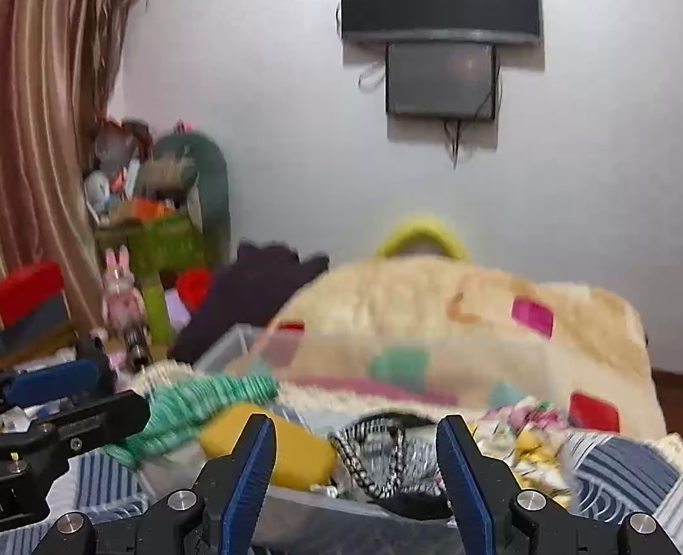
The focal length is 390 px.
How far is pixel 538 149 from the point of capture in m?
1.261

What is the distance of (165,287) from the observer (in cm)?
126.6

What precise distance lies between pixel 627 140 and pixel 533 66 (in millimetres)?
436

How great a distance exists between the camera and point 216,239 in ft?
5.936

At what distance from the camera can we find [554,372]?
53.1 cm

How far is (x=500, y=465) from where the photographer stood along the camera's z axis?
3.38 inches

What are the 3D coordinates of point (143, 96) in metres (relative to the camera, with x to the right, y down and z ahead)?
(-1.062, -1.016, 1.783)

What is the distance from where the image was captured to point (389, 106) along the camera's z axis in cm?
134.8

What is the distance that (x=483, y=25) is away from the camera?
3.671 feet

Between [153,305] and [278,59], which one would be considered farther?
[278,59]

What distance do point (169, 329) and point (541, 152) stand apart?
1374mm

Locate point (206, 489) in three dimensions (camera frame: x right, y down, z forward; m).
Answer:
(-0.030, 0.046, 0.073)

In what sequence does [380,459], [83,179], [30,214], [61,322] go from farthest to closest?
[83,179] > [30,214] > [61,322] > [380,459]

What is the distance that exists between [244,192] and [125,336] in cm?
97.7

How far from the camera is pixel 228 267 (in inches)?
34.66

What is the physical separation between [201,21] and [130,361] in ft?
5.359

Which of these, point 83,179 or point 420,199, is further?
point 83,179

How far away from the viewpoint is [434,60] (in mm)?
1227

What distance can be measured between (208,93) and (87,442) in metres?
1.889

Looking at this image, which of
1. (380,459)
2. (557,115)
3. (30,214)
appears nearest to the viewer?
(380,459)

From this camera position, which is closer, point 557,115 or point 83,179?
point 557,115

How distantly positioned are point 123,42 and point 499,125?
203.1 centimetres

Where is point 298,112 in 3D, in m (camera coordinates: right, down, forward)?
(-0.180, -0.702, 1.551)
